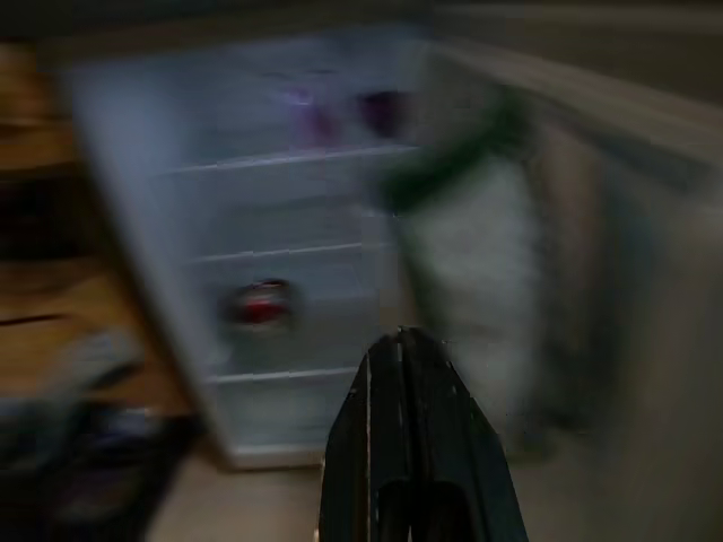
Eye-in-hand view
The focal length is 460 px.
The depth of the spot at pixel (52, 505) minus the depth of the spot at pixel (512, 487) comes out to 808 mm.
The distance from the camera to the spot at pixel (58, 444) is 913 mm.
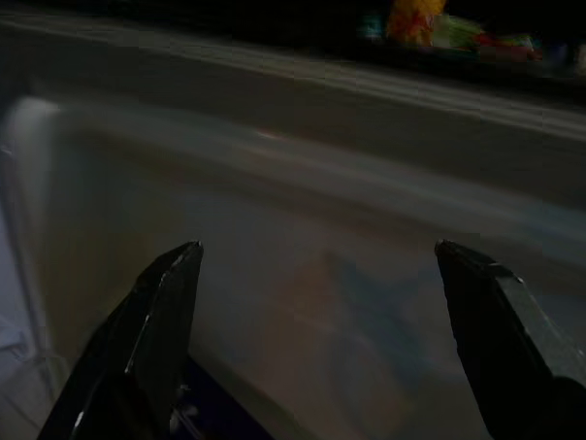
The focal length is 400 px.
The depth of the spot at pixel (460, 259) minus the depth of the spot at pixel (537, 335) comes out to 28 mm.
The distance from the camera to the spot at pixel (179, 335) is 90 mm.
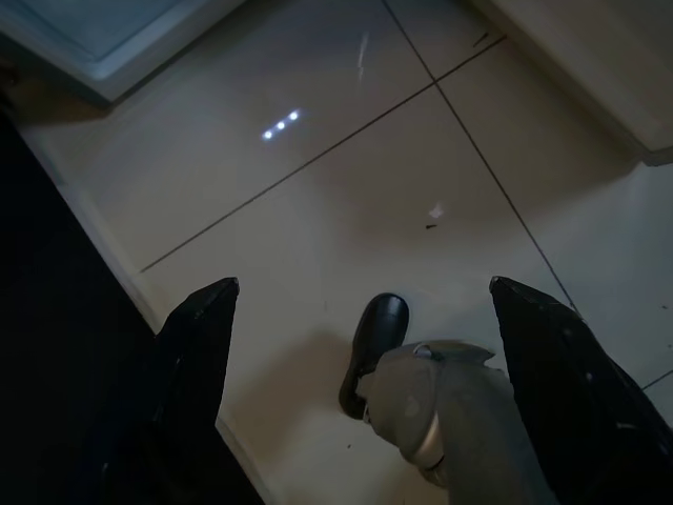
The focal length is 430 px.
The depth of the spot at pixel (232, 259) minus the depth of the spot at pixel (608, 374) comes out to 579 mm.
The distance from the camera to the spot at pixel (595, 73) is 552 mm.
